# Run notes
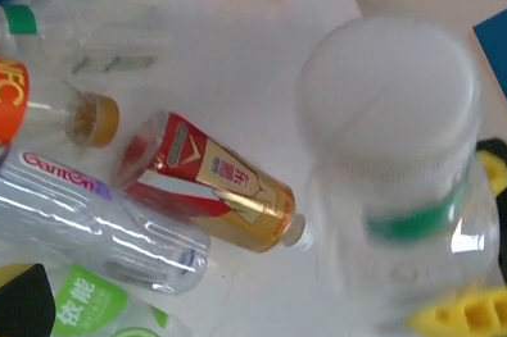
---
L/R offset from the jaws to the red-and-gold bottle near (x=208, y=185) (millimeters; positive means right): -66
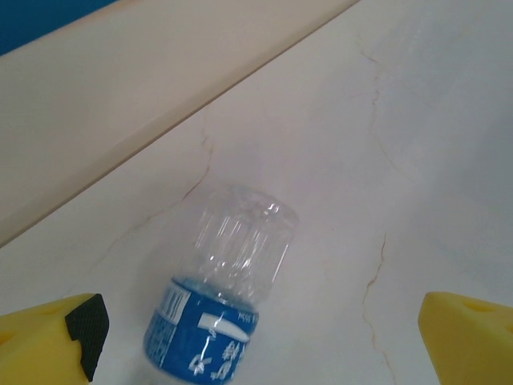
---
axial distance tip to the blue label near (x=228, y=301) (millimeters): 71
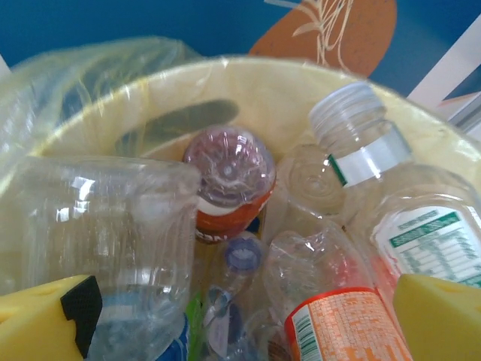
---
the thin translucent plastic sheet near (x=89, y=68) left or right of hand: left
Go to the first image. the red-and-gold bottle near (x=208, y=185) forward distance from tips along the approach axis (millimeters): 243
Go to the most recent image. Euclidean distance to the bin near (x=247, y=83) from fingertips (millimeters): 125
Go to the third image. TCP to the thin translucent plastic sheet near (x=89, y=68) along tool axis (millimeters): 66
